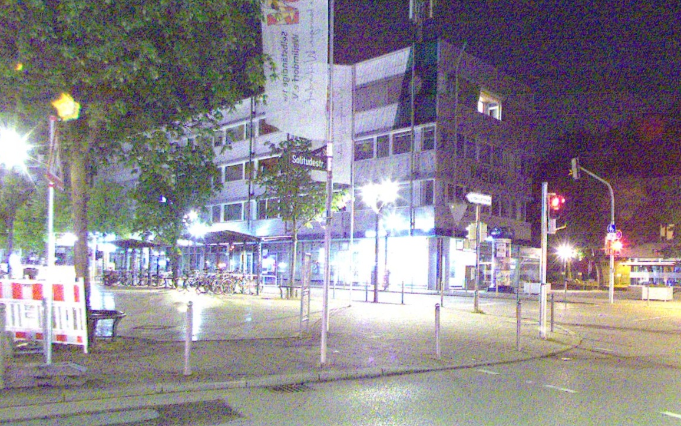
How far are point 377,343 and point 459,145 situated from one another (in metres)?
33.9

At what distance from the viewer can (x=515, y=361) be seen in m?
8.97

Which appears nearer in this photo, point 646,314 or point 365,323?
point 365,323

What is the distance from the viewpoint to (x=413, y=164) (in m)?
39.3

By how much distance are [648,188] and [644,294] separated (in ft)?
98.8

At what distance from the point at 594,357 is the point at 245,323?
721cm

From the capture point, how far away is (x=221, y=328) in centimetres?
1181

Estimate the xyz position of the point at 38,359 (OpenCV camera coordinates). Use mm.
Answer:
(-3681, 1724, 7214)

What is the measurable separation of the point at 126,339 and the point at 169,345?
1.03 m

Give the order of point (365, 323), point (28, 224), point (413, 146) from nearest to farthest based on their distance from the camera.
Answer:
1. point (365, 323)
2. point (413, 146)
3. point (28, 224)

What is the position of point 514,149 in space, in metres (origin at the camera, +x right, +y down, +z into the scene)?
(14.09, -4.90, 46.59)

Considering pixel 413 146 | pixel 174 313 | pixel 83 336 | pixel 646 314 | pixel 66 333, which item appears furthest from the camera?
pixel 413 146

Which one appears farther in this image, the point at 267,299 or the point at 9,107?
the point at 267,299

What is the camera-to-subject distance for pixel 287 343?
10.1 meters

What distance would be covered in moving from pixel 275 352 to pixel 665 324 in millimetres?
12228

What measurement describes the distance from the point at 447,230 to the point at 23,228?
132 ft

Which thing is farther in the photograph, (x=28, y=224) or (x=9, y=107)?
(x=28, y=224)

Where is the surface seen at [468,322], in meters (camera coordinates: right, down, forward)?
(3.26, 2.67, 14.41)

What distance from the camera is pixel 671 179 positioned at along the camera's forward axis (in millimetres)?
44466

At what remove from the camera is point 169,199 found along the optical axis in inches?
1203

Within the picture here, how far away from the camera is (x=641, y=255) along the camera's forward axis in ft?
174

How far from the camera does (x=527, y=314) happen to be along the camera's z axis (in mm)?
17839

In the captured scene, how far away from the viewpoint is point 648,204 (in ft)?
169
